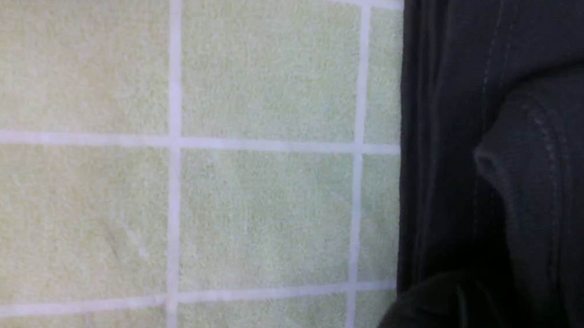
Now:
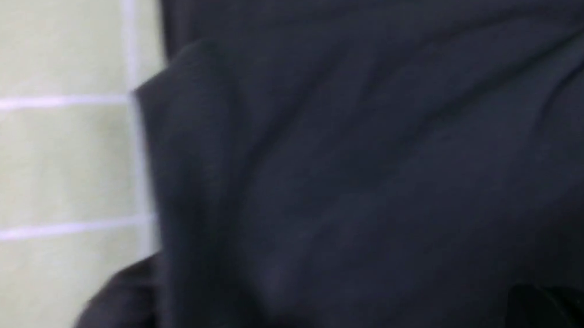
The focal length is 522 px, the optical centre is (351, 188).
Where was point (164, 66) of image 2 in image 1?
[395, 112]
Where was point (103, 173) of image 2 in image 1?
[315, 232]
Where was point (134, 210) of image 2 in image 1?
[340, 276]
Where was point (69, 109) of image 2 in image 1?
[290, 156]
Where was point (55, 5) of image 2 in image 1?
[292, 30]
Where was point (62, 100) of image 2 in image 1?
[284, 145]
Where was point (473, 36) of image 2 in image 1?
out of view
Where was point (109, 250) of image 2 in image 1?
[310, 321]
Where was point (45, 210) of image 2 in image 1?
[251, 272]
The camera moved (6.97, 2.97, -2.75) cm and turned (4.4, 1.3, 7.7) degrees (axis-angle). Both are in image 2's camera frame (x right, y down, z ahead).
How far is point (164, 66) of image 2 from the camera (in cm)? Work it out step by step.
Match in image 1: (395, 112)
Lens distortion: small
Corrected for the turn = (395, 112) rotated by (-4.4, -1.3, -7.7) degrees = (375, 148)
Parallax in x = 375 - 164 = 211 px
Pixels from centre = 375 - 351 = 24 px
Depth = (focal length * move right - pixels from centre * move ahead) / parallax = (522 * 6.97 - 24 * (-2.75)) / 211 = (3638.34 - (-66)) / 211 = 3704.34 / 211 = 17.6 cm
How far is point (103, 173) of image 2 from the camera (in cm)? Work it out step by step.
Match in image 1: (315, 232)
Lens distortion: small
Corrected for the turn = (315, 232) rotated by (-4.4, -1.3, -7.7) degrees = (312, 278)
Parallax in x = 312 - 103 = 209 px
Pixels from centre = 312 - 351 = -39 px
Depth = (focal length * move right - pixels from centre * move ahead) / parallax = (522 * 6.97 - (-39) * (-2.75)) / 209 = (3638.34 - 107.25) / 209 = 3531.09 / 209 = 16.9 cm
